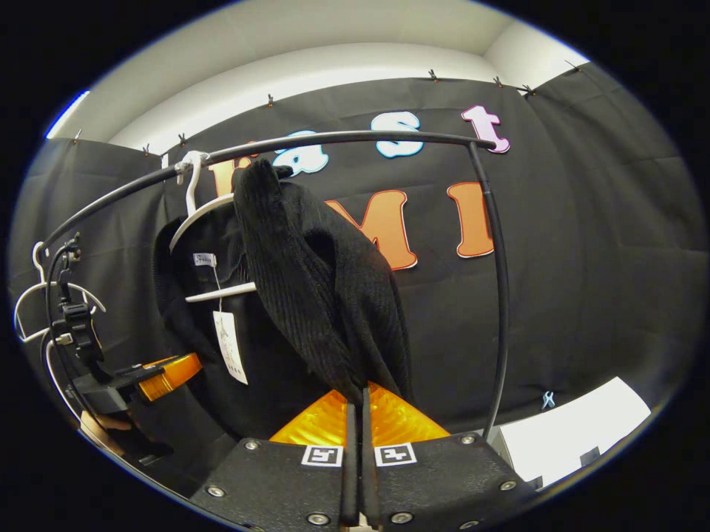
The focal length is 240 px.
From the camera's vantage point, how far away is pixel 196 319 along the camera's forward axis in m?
0.27

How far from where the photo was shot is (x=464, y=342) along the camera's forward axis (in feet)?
2.84

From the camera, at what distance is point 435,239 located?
33.77 inches

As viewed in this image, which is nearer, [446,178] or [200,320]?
[200,320]

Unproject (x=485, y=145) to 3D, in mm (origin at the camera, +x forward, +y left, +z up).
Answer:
(332, -241, 255)

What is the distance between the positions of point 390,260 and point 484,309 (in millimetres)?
454

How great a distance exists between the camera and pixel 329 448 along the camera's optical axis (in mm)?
64

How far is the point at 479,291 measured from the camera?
846 mm

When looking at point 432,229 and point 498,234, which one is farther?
point 432,229

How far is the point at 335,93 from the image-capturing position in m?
0.85

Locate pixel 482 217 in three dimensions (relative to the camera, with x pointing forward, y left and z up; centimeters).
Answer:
(82.8, -51.0, 22.2)

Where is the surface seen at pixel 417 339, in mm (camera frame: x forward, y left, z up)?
(891, -254, -337)

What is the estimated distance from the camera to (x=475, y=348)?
2.816 feet

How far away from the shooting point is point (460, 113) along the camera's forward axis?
784 mm

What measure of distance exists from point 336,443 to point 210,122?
1.64 metres

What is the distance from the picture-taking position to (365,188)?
87.9 centimetres

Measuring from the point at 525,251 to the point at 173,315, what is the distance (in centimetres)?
113.8

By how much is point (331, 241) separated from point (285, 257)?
0.135 feet

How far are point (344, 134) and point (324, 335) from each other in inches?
11.54

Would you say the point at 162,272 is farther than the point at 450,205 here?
No

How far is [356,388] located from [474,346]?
949mm

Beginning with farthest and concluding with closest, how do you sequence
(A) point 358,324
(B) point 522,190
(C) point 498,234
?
1. (B) point 522,190
2. (C) point 498,234
3. (A) point 358,324

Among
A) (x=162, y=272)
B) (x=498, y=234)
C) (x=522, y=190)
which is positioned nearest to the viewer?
(x=162, y=272)
